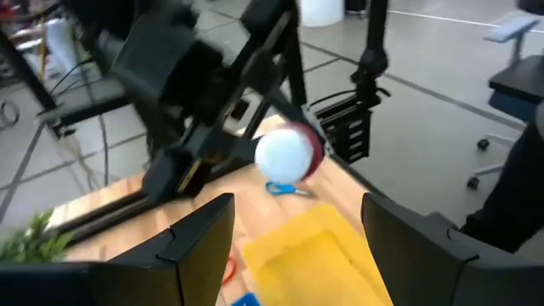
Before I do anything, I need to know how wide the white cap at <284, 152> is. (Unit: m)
0.027 meters

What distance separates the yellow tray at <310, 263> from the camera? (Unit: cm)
50.4 centimeters

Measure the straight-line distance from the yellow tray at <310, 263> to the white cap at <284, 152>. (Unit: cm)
42.9 centimeters

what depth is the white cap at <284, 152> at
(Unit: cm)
12.9 centimeters

